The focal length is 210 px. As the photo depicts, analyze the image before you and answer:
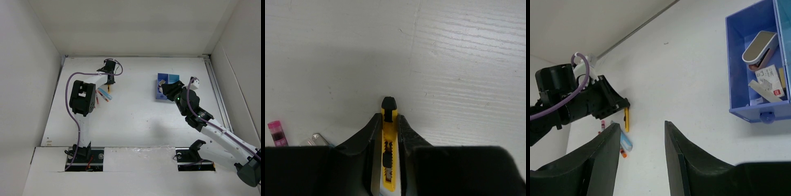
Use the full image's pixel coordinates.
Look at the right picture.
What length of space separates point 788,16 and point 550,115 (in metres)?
0.43

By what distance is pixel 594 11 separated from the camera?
653mm

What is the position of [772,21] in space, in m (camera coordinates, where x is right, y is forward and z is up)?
(0.183, 0.350, 0.125)

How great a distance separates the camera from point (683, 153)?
0.09 meters

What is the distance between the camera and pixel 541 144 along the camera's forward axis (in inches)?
30.04

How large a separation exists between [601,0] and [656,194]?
1.804 ft

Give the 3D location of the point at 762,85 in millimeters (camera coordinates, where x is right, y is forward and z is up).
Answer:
(155, 326, 19)

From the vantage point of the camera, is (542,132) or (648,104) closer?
(542,132)

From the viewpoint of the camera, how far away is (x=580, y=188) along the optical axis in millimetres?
63

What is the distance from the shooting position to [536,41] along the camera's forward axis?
76.6 centimetres

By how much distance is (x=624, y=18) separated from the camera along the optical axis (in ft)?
2.24

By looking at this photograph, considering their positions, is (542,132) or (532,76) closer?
(542,132)

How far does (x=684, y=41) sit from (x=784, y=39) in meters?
0.26

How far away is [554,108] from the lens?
0.37 m

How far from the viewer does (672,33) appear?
1.819ft

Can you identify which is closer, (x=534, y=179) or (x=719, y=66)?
(x=534, y=179)

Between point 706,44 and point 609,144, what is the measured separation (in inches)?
15.82
